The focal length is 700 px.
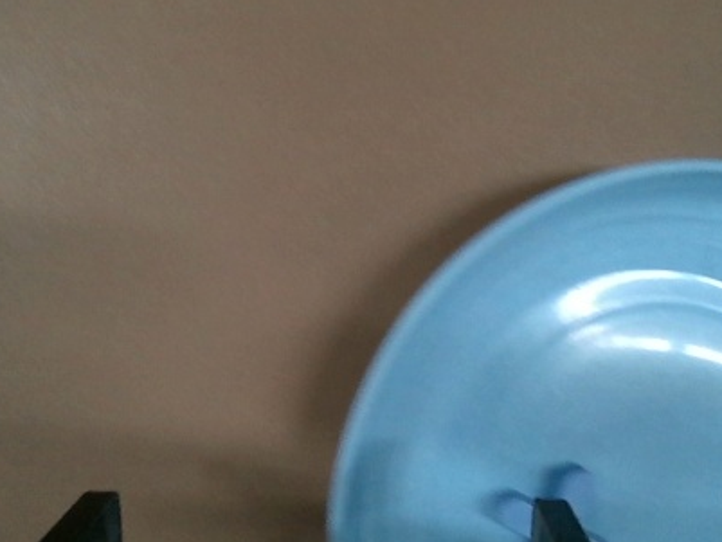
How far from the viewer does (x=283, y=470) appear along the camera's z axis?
20.4 cm

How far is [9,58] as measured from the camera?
195mm

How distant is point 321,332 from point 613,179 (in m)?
0.091

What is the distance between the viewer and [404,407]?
19.2cm

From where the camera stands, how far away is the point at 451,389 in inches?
7.79

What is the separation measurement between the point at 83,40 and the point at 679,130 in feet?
0.582

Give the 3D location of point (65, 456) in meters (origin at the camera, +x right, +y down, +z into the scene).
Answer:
(-0.084, 0.053, 0.199)

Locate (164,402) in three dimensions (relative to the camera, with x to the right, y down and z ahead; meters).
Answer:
(-0.056, 0.038, 0.201)

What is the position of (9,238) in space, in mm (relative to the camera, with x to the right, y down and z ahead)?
(-98, -9, 196)

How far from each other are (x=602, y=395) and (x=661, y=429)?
2.1 cm

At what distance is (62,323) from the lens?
0.649ft

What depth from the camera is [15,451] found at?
0.649 feet

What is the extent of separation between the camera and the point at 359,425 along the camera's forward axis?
0.588ft

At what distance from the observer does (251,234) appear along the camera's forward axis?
0.201m

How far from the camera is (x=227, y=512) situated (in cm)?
20.3

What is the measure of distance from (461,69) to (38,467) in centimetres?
16.7

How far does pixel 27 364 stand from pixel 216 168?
0.252ft

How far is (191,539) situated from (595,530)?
0.389 ft
